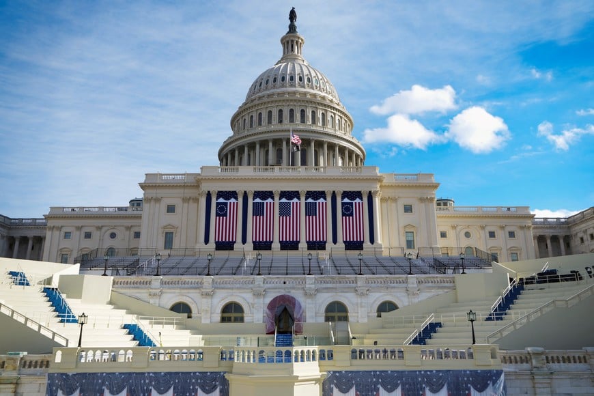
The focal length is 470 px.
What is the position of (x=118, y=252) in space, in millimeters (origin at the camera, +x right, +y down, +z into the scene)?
(-29019, 8933, 75875)

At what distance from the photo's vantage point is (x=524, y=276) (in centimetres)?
4159

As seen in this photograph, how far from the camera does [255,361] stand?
59.9 feet

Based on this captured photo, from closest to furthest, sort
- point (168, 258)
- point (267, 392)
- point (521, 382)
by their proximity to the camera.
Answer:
point (267, 392) < point (521, 382) < point (168, 258)

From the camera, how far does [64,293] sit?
115 ft

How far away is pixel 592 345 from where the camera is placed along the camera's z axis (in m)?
26.7

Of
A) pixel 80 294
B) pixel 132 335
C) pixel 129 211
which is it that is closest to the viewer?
pixel 132 335

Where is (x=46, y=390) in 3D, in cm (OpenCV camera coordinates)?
(-1035, 793, 1927)

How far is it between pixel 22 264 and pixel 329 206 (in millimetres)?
36240

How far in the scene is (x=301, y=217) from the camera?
61500 mm

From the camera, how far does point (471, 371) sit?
64.7ft

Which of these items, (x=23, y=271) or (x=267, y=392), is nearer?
(x=267, y=392)

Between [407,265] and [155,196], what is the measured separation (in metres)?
36.9

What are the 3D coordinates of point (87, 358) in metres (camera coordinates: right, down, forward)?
(-8.90, 6.81, 19.78)

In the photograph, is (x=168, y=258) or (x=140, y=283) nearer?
(x=140, y=283)

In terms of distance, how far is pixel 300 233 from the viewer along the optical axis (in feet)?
199

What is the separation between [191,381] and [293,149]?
2197 inches

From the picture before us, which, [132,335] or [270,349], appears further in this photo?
[132,335]

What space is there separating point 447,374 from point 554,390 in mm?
5068

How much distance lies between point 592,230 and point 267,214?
54.6 meters

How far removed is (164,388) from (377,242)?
4370cm

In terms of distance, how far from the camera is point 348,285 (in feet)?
123

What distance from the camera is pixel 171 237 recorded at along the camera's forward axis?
64688 mm
